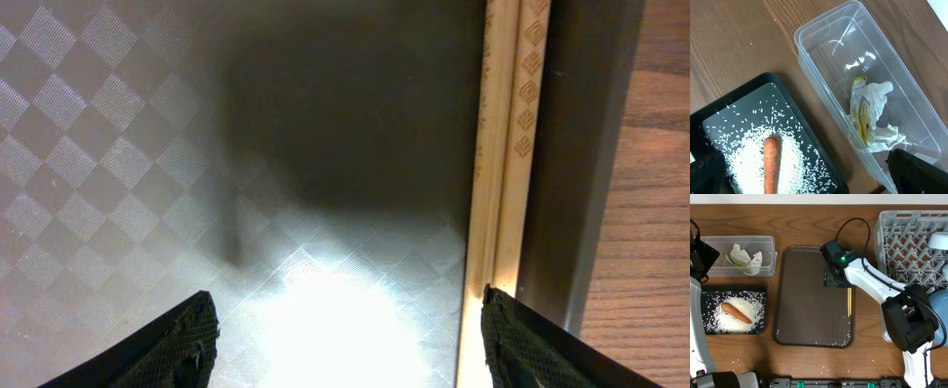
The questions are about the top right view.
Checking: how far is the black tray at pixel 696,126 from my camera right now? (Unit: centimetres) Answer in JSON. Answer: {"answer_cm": 30.1}
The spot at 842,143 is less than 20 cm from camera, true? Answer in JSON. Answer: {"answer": false}
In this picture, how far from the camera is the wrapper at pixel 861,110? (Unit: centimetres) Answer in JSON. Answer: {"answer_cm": 30.7}
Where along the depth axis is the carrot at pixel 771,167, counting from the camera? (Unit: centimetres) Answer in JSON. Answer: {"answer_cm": 30.7}
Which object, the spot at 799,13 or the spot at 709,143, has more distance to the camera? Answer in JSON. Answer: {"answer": "spot at 799,13"}
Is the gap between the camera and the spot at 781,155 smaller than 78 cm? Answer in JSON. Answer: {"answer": true}
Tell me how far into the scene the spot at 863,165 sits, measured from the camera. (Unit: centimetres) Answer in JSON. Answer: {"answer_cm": 36.0}
